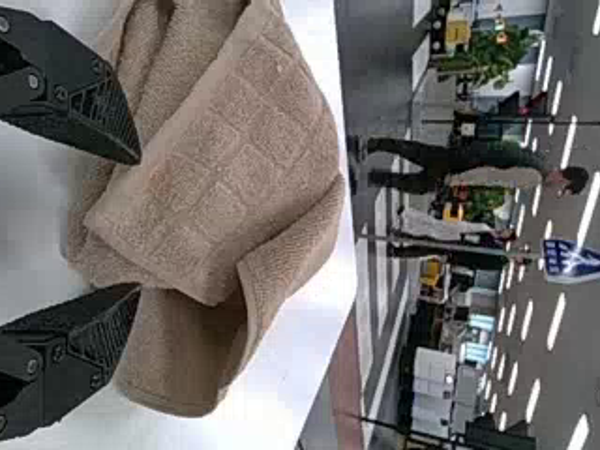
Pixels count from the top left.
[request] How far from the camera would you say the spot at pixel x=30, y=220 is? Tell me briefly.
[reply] Along the camera's viewing axis, the spot at pixel x=30, y=220 is 20.0 cm out.
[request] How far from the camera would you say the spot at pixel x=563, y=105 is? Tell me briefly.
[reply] Along the camera's viewing axis, the spot at pixel x=563, y=105 is 879.0 cm out.
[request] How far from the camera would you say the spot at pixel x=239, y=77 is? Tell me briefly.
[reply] Along the camera's viewing axis, the spot at pixel x=239, y=77 is 23.1 cm out.
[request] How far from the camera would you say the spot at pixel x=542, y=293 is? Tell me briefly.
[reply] Along the camera's viewing axis, the spot at pixel x=542, y=293 is 822.6 cm out.
